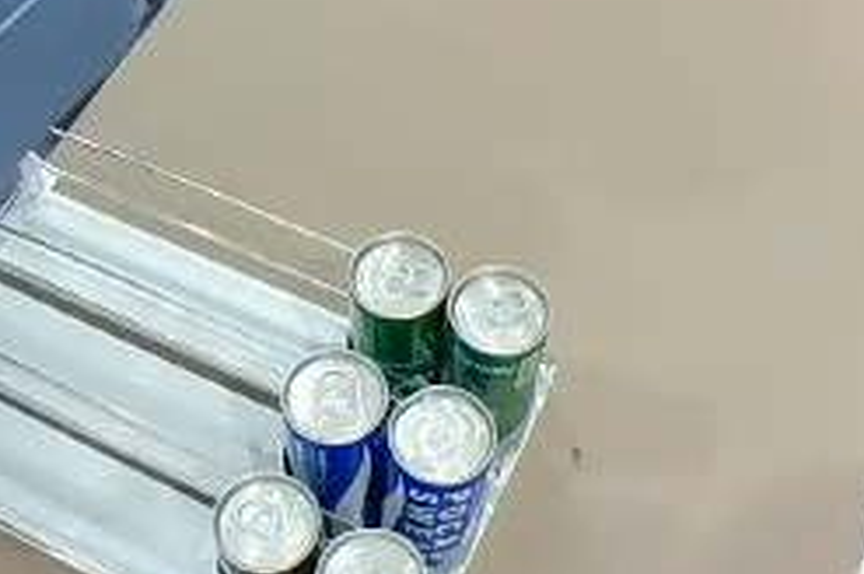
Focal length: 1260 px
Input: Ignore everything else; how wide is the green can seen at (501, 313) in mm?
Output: 45 millimeters
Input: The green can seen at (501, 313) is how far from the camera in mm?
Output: 624 millimeters
